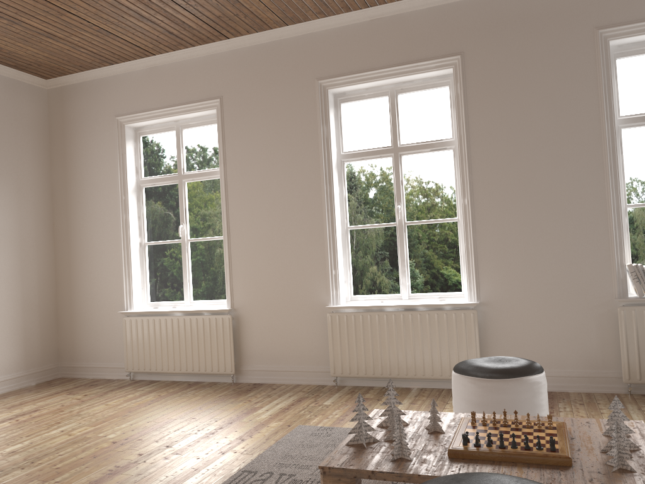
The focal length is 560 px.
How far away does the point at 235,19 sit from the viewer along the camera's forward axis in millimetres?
4638

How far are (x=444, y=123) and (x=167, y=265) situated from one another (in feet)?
9.81

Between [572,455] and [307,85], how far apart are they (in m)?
3.66

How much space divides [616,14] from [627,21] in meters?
0.10

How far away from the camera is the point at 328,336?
4.67 m

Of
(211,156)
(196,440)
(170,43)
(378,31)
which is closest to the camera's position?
(196,440)

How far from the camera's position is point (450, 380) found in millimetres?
4373

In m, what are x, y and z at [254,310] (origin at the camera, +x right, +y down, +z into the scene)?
(-0.61, 0.61, 5.00)

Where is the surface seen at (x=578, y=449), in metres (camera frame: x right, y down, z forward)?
(0.96, 0.78, 2.10)

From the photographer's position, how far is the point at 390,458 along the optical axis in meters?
2.12

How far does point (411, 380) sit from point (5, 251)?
395 cm

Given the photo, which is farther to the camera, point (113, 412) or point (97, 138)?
point (97, 138)

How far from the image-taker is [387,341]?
4.48 m

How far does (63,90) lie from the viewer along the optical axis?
19.1 ft

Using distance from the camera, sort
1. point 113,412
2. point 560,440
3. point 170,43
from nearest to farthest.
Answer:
point 560,440
point 113,412
point 170,43

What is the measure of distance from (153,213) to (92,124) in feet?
3.61

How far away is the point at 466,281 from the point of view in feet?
14.8

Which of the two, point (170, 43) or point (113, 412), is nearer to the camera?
point (113, 412)

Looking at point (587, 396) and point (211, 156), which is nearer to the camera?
point (587, 396)

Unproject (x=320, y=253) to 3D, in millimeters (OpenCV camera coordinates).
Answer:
(-13, 100, 4776)

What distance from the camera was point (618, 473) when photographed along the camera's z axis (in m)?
1.86

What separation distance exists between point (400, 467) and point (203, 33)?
13.4 feet

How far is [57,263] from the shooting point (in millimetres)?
5835
